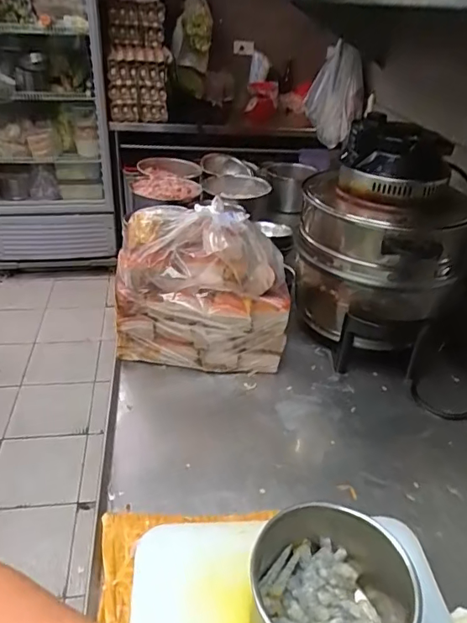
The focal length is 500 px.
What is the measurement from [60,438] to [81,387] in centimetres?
28.3

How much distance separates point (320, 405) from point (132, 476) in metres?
0.34

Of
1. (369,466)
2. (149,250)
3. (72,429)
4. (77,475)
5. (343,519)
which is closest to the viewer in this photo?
(343,519)

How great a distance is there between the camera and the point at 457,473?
2.458ft

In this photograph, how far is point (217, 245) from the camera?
80.2 cm

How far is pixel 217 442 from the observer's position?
782 mm

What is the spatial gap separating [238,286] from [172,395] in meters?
0.23

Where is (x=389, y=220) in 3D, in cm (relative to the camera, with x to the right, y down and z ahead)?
(26.5, -15.5, 84.6)

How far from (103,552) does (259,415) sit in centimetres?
32.7

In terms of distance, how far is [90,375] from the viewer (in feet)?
7.27

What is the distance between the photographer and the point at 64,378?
219.3cm

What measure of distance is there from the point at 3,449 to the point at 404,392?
5.178 feet

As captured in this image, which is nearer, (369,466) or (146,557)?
(146,557)

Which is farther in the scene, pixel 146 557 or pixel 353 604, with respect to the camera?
pixel 146 557

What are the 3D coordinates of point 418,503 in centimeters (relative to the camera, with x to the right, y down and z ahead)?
(26.2, 27.1, 70.1)

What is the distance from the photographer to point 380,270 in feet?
2.86

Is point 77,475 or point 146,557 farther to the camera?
point 77,475

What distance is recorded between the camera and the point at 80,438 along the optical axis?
1917mm

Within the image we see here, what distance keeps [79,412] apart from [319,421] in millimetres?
1453

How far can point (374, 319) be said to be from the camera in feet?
2.99

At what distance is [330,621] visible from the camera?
506 mm

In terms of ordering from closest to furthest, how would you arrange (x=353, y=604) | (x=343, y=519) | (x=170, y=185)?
(x=353, y=604) < (x=343, y=519) < (x=170, y=185)

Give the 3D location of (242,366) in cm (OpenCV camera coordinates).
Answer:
(1.6, 10.1, 91.2)
